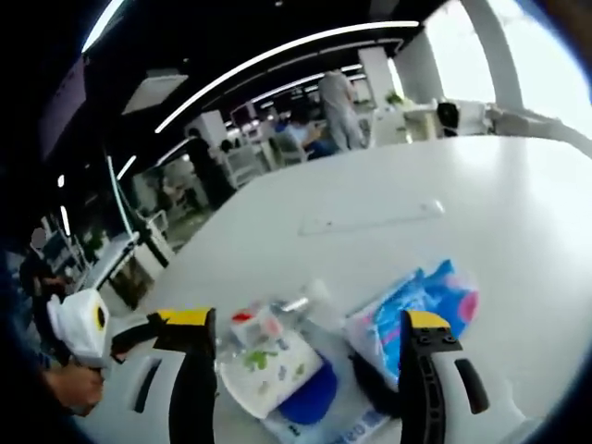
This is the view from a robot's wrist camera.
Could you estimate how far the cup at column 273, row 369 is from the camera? roughly 0.124 metres
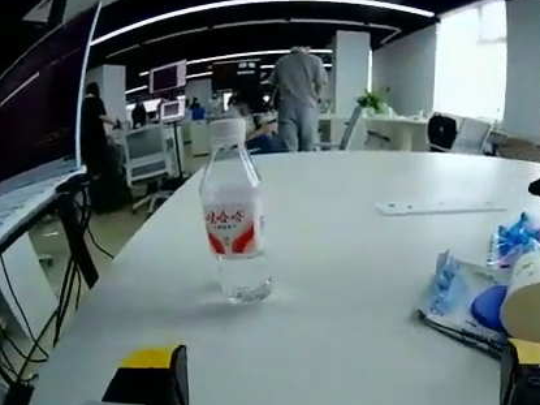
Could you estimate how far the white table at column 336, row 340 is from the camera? roughly 0.210 metres
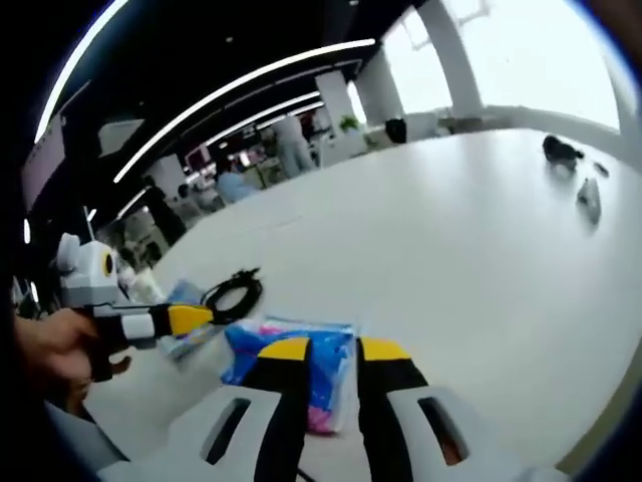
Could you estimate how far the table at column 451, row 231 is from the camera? roughly 0.275 metres
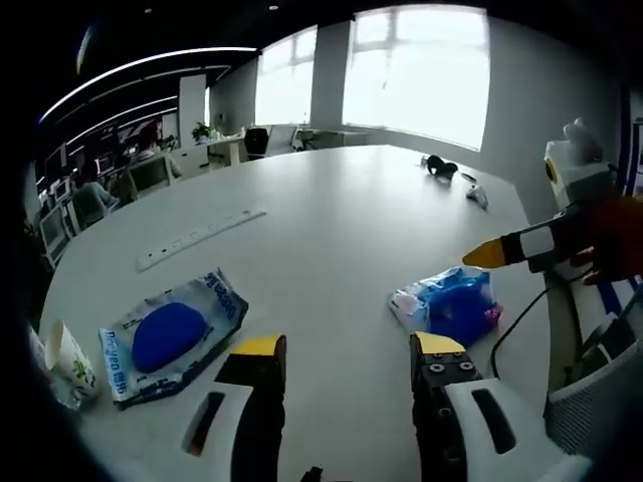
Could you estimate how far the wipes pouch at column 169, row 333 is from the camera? roughly 0.159 metres
